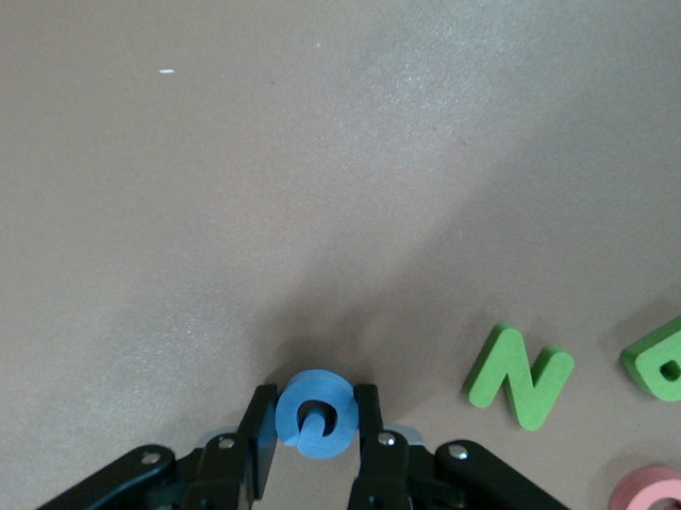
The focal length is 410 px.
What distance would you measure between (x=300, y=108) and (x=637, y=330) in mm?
151

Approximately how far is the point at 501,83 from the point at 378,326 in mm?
100

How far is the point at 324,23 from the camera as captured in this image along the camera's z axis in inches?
5.81

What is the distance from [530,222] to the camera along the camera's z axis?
15.1 centimetres

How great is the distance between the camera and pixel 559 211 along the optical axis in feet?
0.49

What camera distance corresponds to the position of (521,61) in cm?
14.7

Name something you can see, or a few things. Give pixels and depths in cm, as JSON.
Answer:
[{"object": "round blue letter", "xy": [313, 413], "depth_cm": 15.2}]

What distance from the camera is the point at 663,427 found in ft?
0.52

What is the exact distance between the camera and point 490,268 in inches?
6.04

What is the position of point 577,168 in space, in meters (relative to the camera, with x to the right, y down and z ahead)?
(0.086, -0.032, 0.149)

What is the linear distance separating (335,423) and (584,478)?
0.10m

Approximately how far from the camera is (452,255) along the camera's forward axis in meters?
0.15

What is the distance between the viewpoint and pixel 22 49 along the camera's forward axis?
152 millimetres

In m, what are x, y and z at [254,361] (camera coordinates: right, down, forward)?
(-0.034, 0.041, 0.159)
